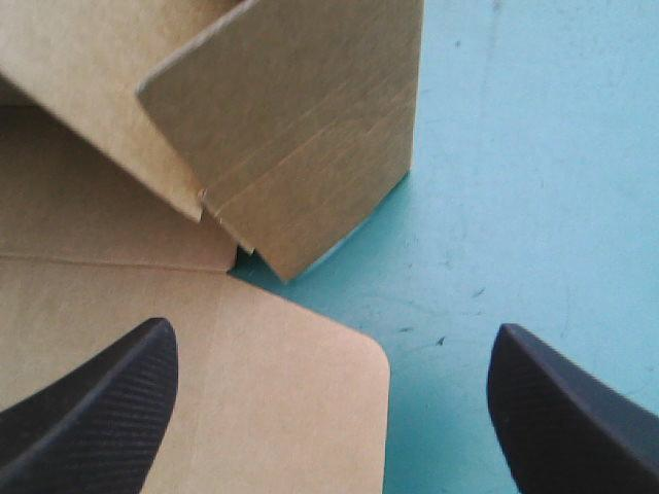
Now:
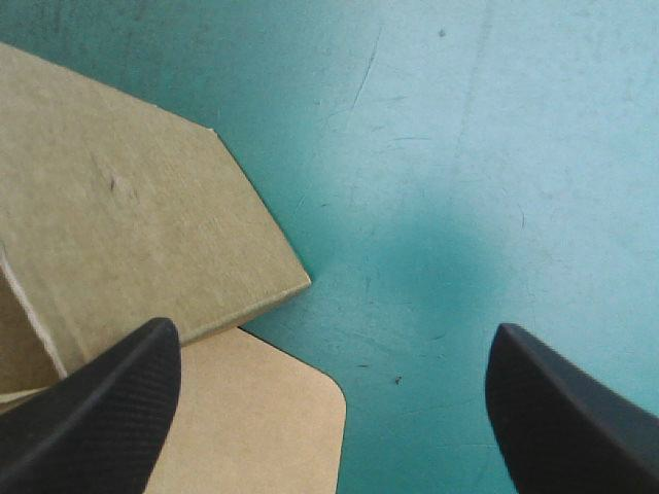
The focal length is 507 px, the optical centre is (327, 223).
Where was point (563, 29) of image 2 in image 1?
[552, 38]
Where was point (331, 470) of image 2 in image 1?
[379, 441]
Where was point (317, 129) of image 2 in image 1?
hidden
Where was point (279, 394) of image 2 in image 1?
[321, 361]
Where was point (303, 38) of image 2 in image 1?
hidden
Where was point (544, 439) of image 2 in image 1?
on the gripper
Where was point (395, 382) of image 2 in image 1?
[440, 340]
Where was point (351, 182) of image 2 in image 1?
hidden
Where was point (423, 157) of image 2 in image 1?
[449, 136]
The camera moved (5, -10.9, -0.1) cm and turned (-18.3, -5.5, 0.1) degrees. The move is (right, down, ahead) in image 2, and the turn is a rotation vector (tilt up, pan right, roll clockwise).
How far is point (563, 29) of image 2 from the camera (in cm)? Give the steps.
In image 1: (552, 38)
Lens distortion: small
Corrected for the turn = (552, 38) rotated by (18.3, 5.5, -0.1) degrees = (667, -198)
Shift in y = -198 - 29 = -227 px
Pixels from centre = -198 - 223 = -421 px
Depth = (focal length * move down - pixels from centre * move ahead) / shift = (507 * (-10.9) - (-421) * (-0.1)) / (-227) = (-5526.3 - 42.1) / (-227) = -5568.4 / (-227) = 24.5 cm
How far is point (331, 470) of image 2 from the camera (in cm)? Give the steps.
In image 1: (379, 441)
Lens distortion: small
Corrected for the turn = (379, 441) rotated by (18.3, 5.5, -0.1) degrees = (423, 269)
Shift in y = 269 - 470 = -201 px
Pixels from centre = 269 - 223 = 46 px
Depth = (focal length * move down - pixels from centre * move ahead) / shift = (507 * (-10.9) - 46 * (-0.1)) / (-201) = (-5526.3 - (-4.6)) / (-201) = -5521.7 / (-201) = 27.5 cm
